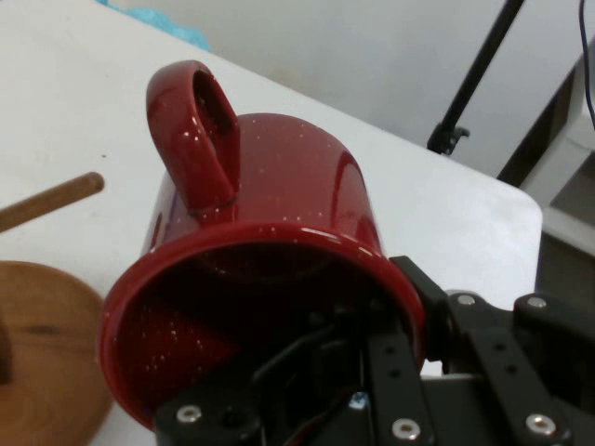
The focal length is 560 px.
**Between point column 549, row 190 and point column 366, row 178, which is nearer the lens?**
point column 366, row 178

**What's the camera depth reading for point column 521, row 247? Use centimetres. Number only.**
51.2

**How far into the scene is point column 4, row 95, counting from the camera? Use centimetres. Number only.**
48.8

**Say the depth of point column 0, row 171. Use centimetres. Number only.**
43.4

